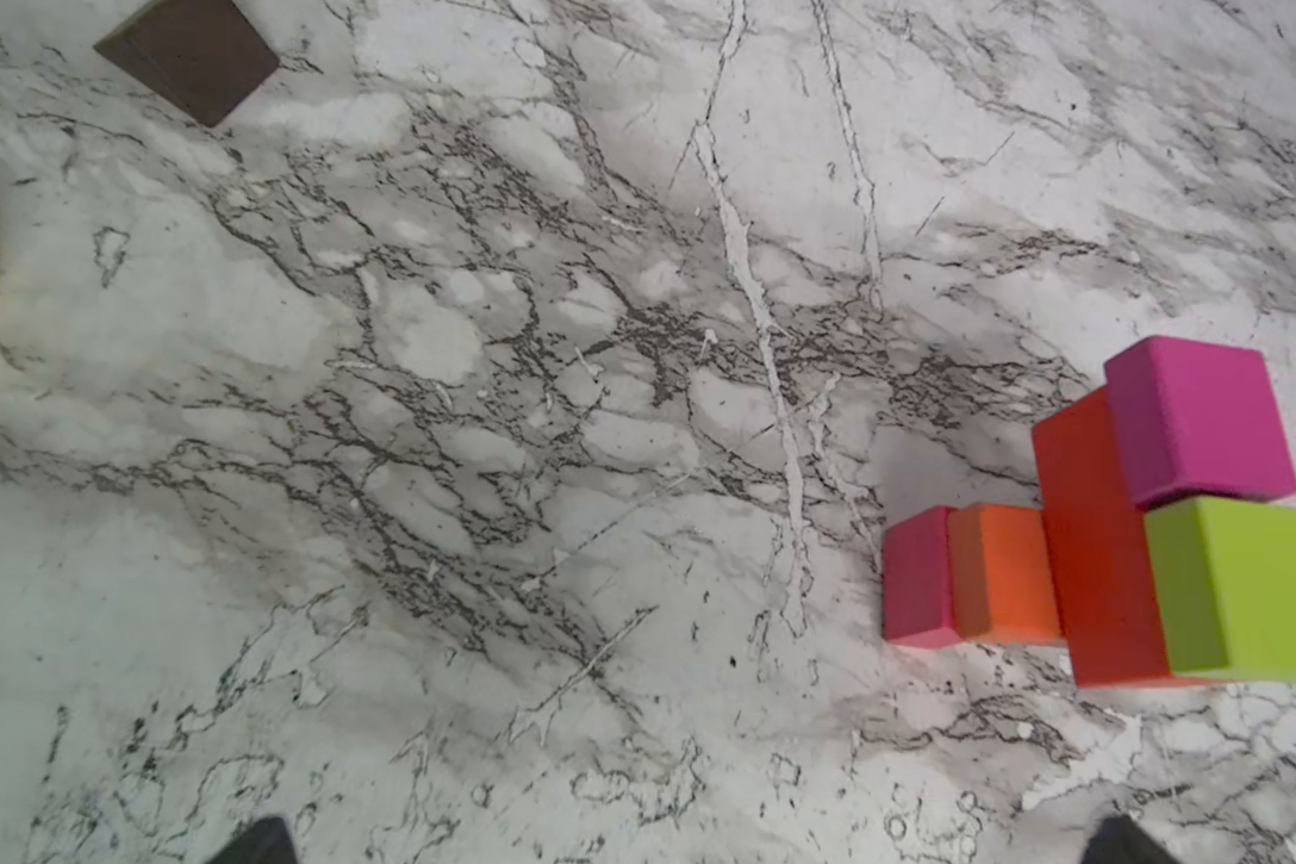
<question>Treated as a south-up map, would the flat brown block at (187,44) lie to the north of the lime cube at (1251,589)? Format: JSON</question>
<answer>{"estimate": "no"}</answer>
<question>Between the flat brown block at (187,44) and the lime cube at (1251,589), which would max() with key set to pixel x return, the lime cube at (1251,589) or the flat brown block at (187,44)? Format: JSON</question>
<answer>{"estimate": "the lime cube"}</answer>
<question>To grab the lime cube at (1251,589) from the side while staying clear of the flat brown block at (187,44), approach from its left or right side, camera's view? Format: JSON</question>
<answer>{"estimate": "right"}</answer>
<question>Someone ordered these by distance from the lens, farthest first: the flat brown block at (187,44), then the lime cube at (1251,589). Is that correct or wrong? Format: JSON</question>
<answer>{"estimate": "correct"}</answer>
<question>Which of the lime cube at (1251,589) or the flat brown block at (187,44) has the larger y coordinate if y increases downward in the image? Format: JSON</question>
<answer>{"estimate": "the lime cube"}</answer>
